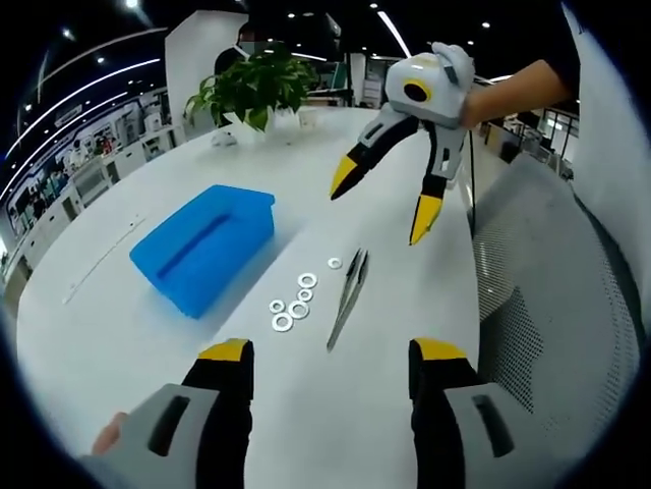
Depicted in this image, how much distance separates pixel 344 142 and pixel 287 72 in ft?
0.906

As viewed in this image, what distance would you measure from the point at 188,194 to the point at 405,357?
467 mm

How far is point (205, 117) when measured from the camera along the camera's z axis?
2037 mm

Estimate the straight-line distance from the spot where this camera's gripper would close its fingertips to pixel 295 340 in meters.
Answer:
0.066

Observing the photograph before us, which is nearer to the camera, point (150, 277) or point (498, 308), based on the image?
point (150, 277)

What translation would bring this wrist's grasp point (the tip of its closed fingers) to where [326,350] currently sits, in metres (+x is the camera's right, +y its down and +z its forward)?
(-0.006, 0.030, 0.046)

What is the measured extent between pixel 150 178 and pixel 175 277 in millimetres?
538

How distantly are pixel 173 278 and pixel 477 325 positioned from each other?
13.60 inches

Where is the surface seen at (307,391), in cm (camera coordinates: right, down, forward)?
(-1.6, 11.2, 13.5)

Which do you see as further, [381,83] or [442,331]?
[381,83]

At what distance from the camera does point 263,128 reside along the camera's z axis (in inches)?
20.46

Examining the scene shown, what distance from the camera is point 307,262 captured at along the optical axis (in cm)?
23.7

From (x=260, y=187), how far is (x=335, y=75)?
58.19 inches

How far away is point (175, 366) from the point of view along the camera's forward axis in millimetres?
135

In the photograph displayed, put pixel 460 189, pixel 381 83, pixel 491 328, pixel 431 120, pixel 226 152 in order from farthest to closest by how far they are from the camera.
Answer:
pixel 381 83 → pixel 226 152 → pixel 460 189 → pixel 491 328 → pixel 431 120

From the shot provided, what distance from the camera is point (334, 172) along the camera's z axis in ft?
1.373

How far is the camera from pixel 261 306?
0.193 m

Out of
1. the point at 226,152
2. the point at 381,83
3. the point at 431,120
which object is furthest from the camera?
the point at 381,83

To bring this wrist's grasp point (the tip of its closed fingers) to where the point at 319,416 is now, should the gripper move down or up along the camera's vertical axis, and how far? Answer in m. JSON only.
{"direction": "down", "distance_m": 0.067}

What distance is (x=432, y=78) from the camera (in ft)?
0.393

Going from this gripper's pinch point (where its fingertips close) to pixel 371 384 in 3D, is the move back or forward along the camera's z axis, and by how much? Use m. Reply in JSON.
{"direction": "forward", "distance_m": 0.023}

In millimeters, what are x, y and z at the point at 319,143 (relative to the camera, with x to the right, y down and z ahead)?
(-27, -302, 591)

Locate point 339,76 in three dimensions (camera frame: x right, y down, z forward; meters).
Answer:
(0.078, -1.292, 1.285)

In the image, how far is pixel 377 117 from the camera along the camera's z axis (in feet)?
0.663

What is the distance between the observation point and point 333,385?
0.456 feet

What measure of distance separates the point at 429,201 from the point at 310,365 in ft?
0.587

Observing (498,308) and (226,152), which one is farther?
(226,152)
